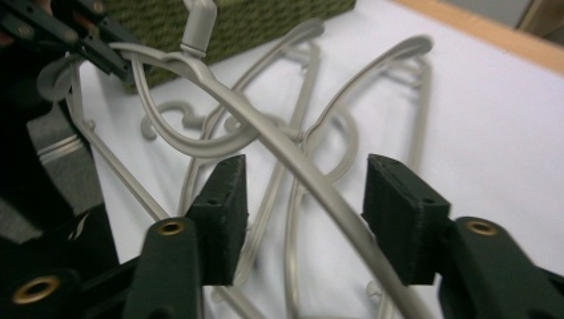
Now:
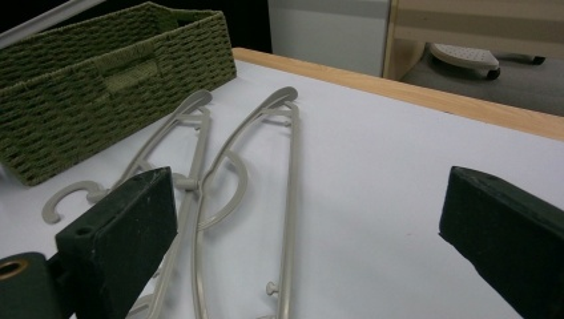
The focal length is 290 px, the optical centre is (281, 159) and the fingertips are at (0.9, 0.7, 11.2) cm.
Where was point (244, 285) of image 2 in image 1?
[339, 272]
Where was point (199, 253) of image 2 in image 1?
[295, 220]
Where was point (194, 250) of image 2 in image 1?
[291, 215]
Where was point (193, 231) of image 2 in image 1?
[292, 191]
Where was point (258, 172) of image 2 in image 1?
[369, 137]
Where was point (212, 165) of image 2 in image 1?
[319, 118]
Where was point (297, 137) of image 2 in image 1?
[426, 106]
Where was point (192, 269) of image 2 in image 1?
[286, 236]
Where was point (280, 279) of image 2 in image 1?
[382, 287]
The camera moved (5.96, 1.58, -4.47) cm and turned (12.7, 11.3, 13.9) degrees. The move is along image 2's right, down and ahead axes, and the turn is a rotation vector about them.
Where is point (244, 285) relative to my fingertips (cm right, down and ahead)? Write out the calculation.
In image 1: (339, 272)
Lens distortion: small
Corrected for the turn = (339, 272) rotated by (-12.7, -11.3, -13.9) degrees = (320, 336)
Parallax in x = 320 - 244 = 76 px
Pixels from centre = 320 - 281 = 39 px
Depth = (focal length × move right - pixels from centre × move ahead) / parallax = (290 × 5.96 - 39 × (-4.47)) / 76 = (1728.4 - (-174.33)) / 76 = 1902.73 / 76 = 25.0 cm
Right of the camera = (x - centre x) × depth / focal length = (244 - 281) × 25.0 / 290 = -3.2 cm
Down from the camera = (y - centre y) × depth / focal length = (285 - 159) × 25.0 / 290 = 10.9 cm
Offset = (right, down, depth) - fingertips = (-3.2, 10.9, 25.0) - (0.9, 0.7, 11.2) = (-4.1, 10.2, 13.8) cm
Would the fingertips close on that exact spot? no
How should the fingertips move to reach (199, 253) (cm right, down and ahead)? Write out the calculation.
In image 1: (295, 220)
Lens distortion: small
Corrected for the turn = (295, 220) rotated by (-12.7, -11.3, -13.9) degrees = (260, 293)
Parallax in x = 260 - 199 = 61 px
Pixels from centre = 260 - 281 = -21 px
Depth = (focal length × move right - pixels from centre × move ahead) / parallax = (290 × 5.96 - (-21) × (-4.47)) / 61 = (1728.4 - 93.87) / 61 = 1634.53 / 61 = 26.8 cm
Right of the camera = (x - centre x) × depth / focal length = (199 - 281) × 26.8 / 290 = -7.6 cm
Down from the camera = (y - centre y) × depth / focal length = (253 - 159) × 26.8 / 290 = 8.7 cm
Offset = (right, down, depth) - fingertips = (-7.6, 8.7, 26.8) - (0.9, 0.7, 11.2) = (-8.5, 8.0, 15.6) cm
Would the fingertips close on that exact spot? no
